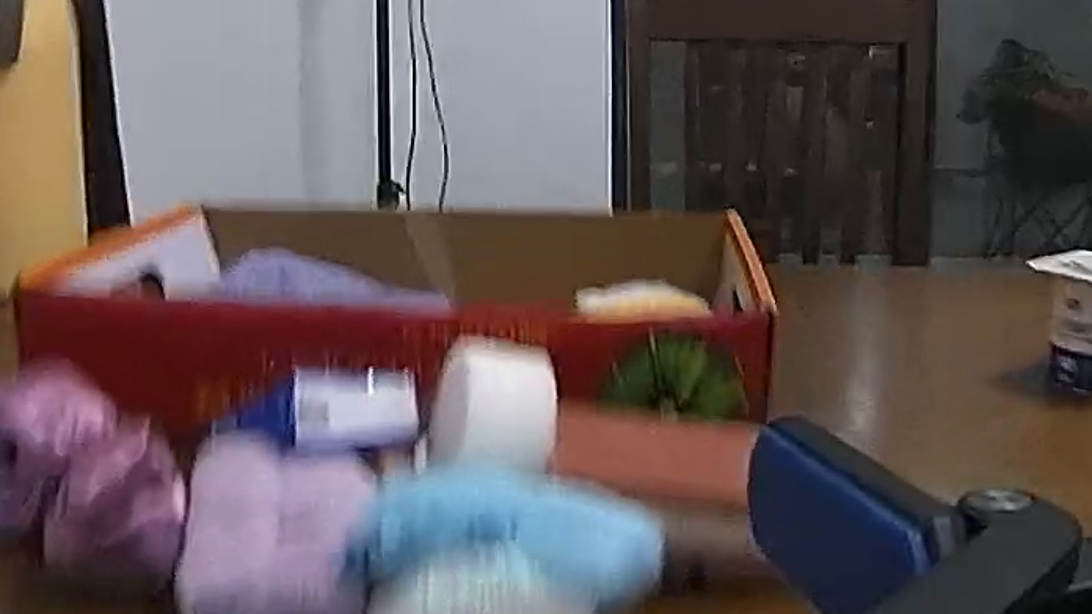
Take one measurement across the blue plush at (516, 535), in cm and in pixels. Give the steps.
Actual size ≈ 8.4 cm
Edge pixels: (364, 517), (663, 554)
Size in the image = √((663 - 364)² + (554 - 517)²) = 301 px
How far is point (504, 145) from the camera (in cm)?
219.0
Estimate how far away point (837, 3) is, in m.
1.340
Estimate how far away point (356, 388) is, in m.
0.405
